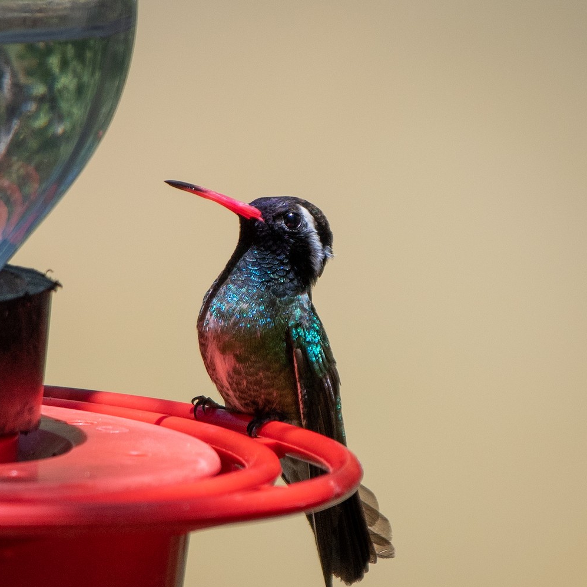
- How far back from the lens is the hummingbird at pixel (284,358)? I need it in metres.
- 0.270 metres.
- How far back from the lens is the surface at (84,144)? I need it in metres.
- 0.201 metres.
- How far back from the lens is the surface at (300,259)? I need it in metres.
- 0.275 metres.
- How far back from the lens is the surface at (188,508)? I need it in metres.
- 0.161 metres.
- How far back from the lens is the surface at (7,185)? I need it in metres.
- 0.194 metres.
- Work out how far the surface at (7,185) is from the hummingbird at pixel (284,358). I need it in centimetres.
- 8.9 centimetres.
